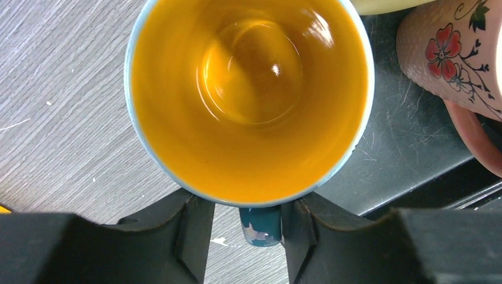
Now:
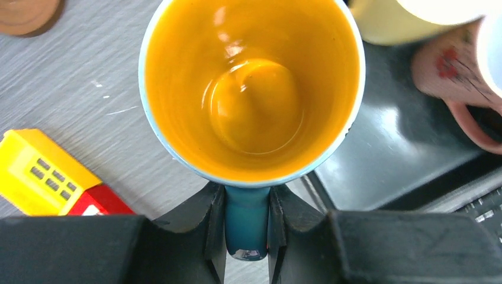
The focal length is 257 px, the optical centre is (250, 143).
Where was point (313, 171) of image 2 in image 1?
hidden
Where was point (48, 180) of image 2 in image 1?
out of view
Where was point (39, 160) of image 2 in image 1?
out of view
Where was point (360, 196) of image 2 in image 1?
hidden
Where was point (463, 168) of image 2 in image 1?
[457, 173]
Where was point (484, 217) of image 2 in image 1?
hidden
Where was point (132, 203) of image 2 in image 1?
hidden
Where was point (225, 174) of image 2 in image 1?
moved
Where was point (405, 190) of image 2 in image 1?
[384, 199]
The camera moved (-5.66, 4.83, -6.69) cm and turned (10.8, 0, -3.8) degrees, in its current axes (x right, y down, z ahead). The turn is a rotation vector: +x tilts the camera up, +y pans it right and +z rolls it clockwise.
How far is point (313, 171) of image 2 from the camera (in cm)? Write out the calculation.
Same point in image 1: hidden, so can't triangulate
Estimated depth ≈ 28.2 cm
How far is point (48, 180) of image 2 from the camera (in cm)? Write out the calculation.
Same point in image 1: out of view, so can't triangulate
Estimated depth ≈ 29.4 cm
